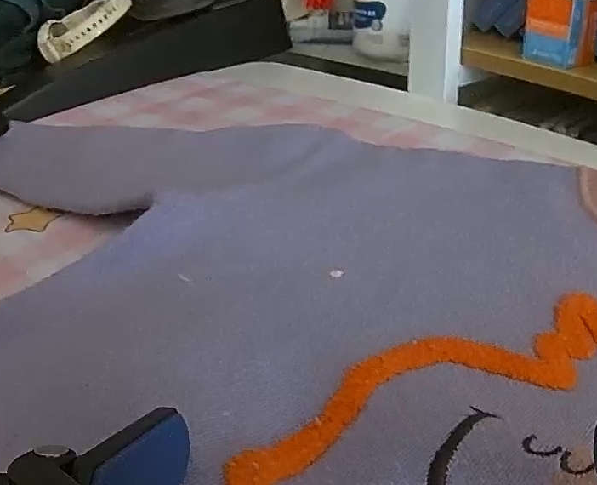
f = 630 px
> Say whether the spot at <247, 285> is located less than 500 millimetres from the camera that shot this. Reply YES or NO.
YES.
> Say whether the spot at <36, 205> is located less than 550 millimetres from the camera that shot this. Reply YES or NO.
YES.
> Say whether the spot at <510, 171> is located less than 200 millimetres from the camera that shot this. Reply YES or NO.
NO.
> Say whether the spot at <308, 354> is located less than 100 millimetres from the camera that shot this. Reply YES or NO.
NO.
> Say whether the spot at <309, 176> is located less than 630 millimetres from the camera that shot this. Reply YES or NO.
YES.
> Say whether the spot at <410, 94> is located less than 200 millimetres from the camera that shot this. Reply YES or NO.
NO.
